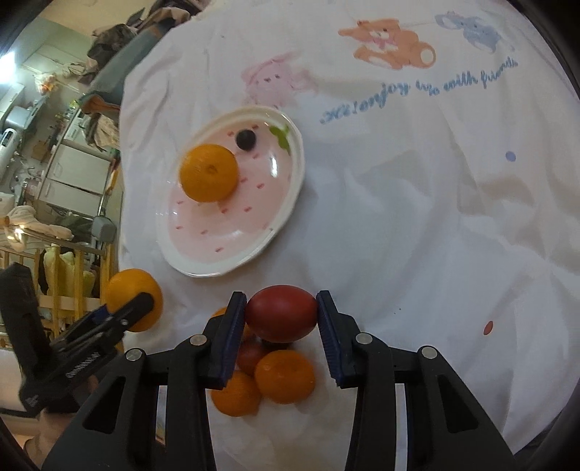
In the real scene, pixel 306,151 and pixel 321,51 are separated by 17 cm, point to point.
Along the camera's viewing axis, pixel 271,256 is 19 cm out.
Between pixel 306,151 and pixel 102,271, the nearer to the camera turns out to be pixel 306,151.
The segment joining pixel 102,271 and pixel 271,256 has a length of 154 cm.
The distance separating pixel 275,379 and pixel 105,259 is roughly 154 cm.
